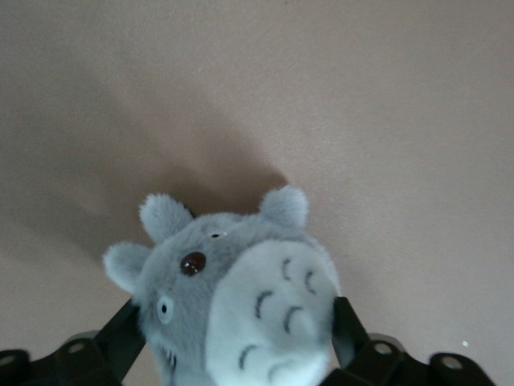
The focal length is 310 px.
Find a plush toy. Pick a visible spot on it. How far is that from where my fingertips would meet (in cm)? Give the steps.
Where the fingertips would meet: at (240, 314), depth ≈ 16.4 cm
Plush toy: at (234, 291), depth ≈ 11.7 cm
Forward = object depth − fingertip depth = 11.7 − 16.4 = -4.7 cm
Right of the fingertips ≈ 0.1 cm
Down from the fingertips ≈ -2.7 cm
Straight-line distance = √(forward² + right² + down²) = √((-4.7)² + 0.1² + (-2.7)²) = 5.4 cm
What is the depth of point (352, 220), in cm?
18.2
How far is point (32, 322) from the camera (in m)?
0.174
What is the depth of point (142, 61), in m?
0.137
